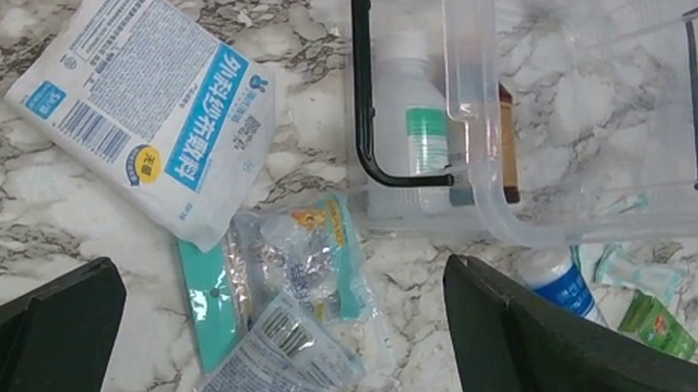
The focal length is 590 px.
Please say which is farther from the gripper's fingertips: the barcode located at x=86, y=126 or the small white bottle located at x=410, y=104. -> The small white bottle
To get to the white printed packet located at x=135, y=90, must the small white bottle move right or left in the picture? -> Left
